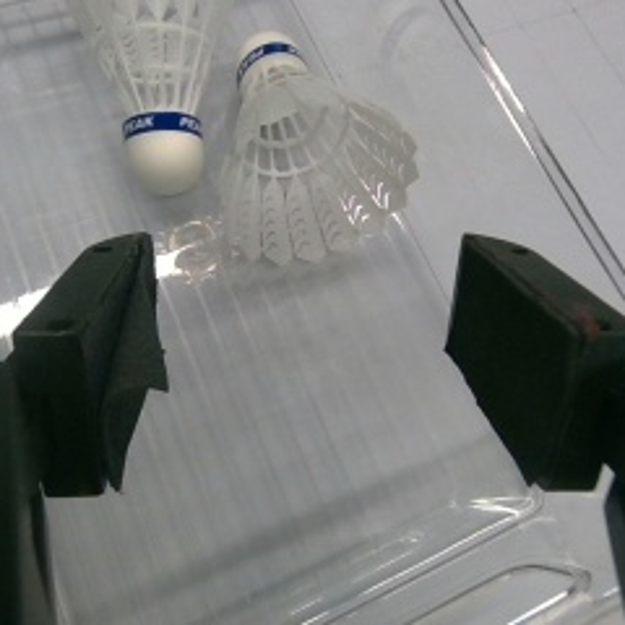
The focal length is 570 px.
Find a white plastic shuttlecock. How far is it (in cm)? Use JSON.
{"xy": [319, 170], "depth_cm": 20.1}
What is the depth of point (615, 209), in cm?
22.6
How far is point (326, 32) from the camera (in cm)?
23.4
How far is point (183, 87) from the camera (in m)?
0.178
